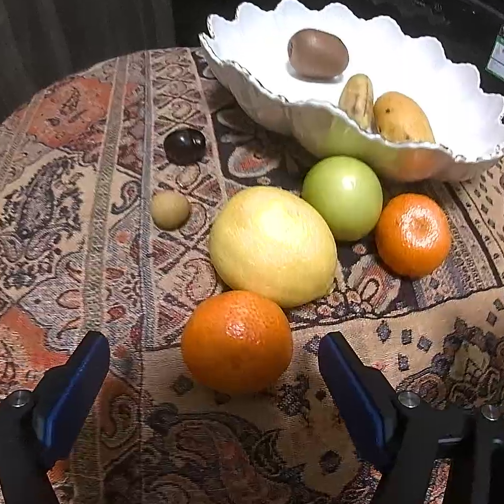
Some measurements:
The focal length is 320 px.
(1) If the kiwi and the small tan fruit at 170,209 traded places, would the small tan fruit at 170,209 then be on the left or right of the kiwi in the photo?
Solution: Right
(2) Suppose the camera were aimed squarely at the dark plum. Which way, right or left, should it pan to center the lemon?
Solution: Right
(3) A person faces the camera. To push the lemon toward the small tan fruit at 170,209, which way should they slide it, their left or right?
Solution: Right
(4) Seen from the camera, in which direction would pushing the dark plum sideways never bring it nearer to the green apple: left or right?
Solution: Left
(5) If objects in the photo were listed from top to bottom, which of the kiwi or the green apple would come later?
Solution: The green apple
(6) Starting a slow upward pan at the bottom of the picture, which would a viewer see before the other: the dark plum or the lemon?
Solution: The lemon
